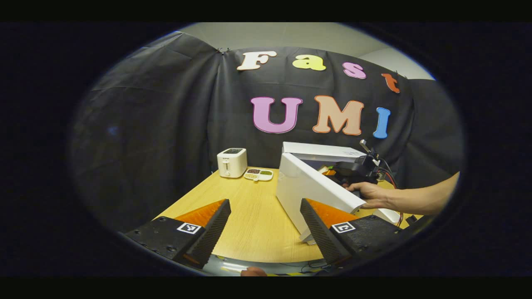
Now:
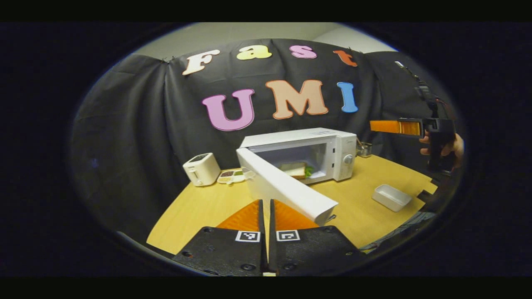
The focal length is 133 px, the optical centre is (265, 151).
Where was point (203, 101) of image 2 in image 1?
[252, 100]
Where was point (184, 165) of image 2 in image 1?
[219, 155]
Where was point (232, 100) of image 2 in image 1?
[280, 105]
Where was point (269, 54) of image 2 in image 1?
[323, 67]
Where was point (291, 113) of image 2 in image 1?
[328, 128]
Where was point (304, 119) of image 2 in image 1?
[337, 137]
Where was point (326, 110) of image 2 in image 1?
[359, 132]
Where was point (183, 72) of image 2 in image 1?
[238, 67]
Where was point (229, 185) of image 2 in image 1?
[255, 182]
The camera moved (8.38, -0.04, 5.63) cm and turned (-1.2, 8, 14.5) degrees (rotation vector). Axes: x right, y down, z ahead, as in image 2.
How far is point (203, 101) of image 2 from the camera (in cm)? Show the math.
In image 1: (252, 100)
Lens distortion: too large to triangulate
Estimated depth ≈ 66.5 cm
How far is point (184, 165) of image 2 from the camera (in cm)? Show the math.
In image 1: (219, 155)
Lens distortion: too large to triangulate
Estimated depth ≈ 55.6 cm
